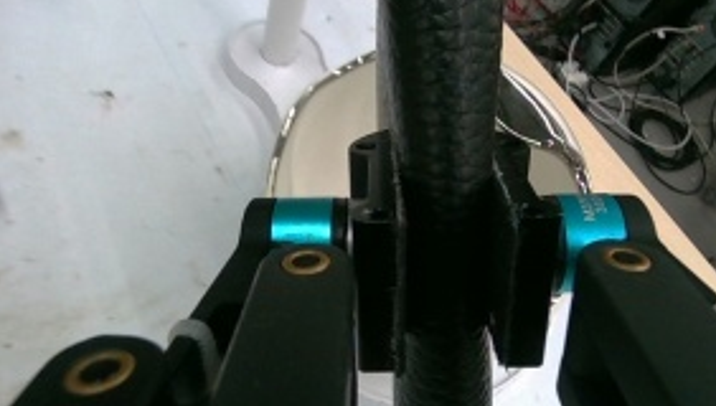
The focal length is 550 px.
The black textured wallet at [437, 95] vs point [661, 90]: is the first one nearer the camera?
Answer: Yes
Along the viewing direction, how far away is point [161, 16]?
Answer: Approx. 35.1 cm
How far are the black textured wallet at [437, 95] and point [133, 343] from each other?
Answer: Approx. 5.8 cm
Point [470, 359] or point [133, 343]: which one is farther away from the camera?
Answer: Point [470, 359]
